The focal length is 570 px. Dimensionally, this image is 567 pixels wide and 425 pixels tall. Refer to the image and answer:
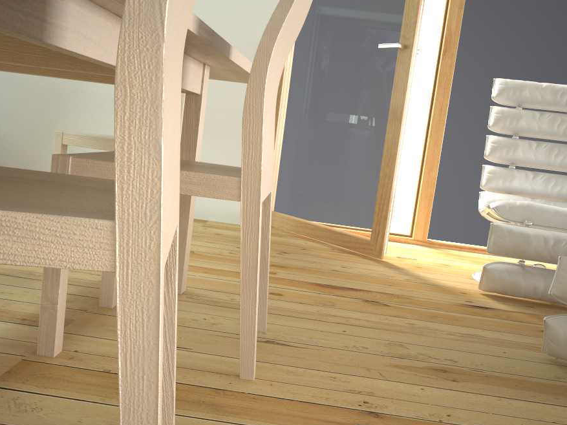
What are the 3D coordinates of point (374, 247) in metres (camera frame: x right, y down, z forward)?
(0.44, 0.17, 2.75)

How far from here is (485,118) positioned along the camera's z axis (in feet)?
10.8

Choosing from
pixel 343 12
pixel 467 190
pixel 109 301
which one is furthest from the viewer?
pixel 467 190

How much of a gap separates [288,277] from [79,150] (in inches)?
68.0

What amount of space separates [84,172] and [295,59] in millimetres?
2197

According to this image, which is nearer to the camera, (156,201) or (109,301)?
(156,201)

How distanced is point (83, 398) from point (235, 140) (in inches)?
90.2

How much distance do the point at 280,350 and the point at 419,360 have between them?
0.37 metres

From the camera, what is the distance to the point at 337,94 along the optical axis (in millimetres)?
2952

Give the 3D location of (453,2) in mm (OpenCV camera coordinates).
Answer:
(951, -1174, 3200)

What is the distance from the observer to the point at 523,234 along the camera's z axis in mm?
2220

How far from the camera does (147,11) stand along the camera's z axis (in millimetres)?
510

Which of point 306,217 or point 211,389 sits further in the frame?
point 306,217

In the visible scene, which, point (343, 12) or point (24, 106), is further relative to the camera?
point (24, 106)

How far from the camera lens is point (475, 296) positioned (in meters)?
2.29

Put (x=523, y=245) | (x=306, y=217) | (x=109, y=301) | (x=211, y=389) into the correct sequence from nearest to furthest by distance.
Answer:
(x=211, y=389) < (x=109, y=301) < (x=523, y=245) < (x=306, y=217)

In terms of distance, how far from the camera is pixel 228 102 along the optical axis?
322 centimetres

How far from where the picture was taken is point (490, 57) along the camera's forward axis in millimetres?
3246

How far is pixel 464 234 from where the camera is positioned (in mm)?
3379

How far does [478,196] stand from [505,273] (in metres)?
1.15

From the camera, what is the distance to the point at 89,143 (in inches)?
91.4

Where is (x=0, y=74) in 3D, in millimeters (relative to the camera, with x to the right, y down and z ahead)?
(-1631, -795, 3273)

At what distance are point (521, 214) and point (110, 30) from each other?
1.82m
